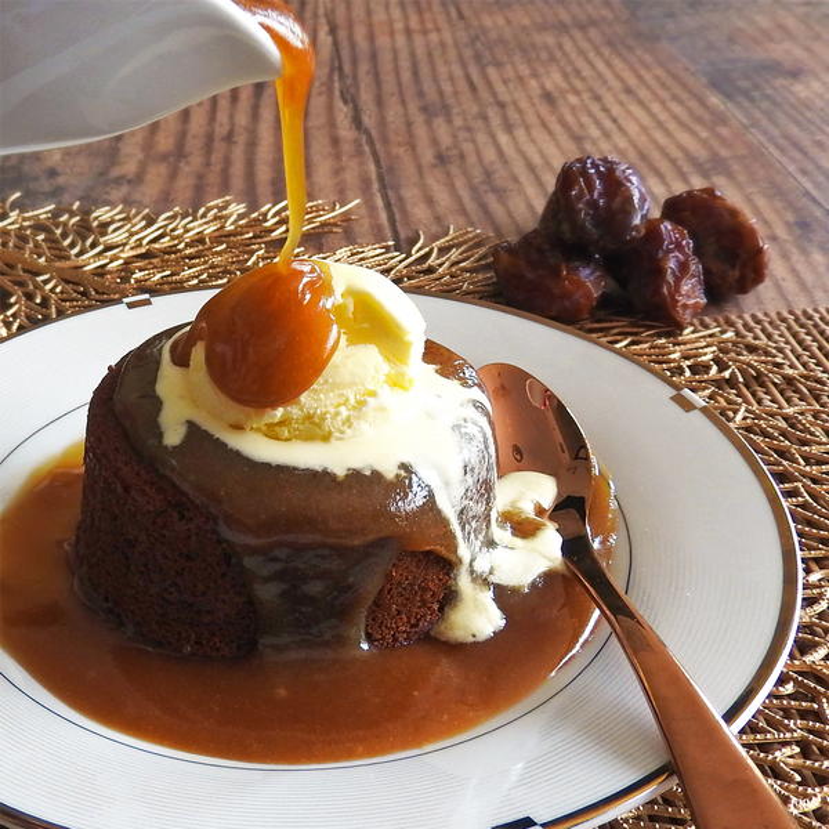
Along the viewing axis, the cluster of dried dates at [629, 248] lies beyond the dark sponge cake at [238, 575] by 5 inches.
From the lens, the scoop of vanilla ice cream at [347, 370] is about 13 inches away.
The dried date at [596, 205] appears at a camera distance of 17 inches.
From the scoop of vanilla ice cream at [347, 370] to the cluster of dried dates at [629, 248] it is 6 inches.
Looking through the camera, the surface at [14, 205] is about 19 inches away.
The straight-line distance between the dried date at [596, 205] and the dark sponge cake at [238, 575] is 6 inches.
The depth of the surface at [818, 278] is 19 inches.
